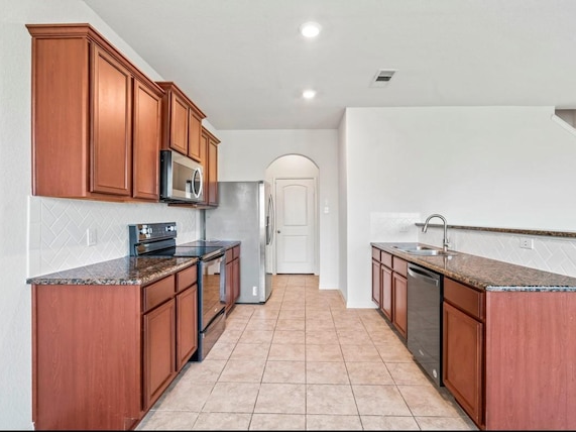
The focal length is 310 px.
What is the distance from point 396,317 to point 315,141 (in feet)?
9.94

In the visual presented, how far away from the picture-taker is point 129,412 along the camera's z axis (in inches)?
64.7

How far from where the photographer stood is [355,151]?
3998 millimetres

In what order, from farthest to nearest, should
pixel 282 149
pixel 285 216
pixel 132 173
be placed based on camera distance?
pixel 285 216 → pixel 282 149 → pixel 132 173

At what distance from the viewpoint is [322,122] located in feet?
15.2

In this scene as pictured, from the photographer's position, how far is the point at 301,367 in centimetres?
244

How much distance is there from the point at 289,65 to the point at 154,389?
8.92 ft

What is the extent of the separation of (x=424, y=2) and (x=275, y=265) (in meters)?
5.10

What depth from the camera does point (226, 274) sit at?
3.56m

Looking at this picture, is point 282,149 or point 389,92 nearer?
point 389,92

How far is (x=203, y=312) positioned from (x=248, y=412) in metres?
0.93

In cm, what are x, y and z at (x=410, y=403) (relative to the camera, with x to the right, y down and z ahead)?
(78, 119, 197)

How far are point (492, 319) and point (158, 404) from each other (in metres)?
2.01

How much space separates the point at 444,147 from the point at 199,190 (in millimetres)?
3063

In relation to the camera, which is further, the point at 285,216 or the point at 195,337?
the point at 285,216

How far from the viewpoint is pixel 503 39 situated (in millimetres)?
2457

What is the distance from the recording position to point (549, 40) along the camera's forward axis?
248 cm

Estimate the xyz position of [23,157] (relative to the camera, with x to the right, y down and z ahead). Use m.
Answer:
(-1.37, -0.30, 1.66)

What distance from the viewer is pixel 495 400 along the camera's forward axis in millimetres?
1493

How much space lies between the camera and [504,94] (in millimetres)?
3557

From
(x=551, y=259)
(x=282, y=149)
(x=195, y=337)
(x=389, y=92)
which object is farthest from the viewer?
(x=282, y=149)

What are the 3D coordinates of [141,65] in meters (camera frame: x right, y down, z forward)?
(-1.29, -1.34, 2.81)

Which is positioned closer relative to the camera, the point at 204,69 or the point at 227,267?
the point at 204,69
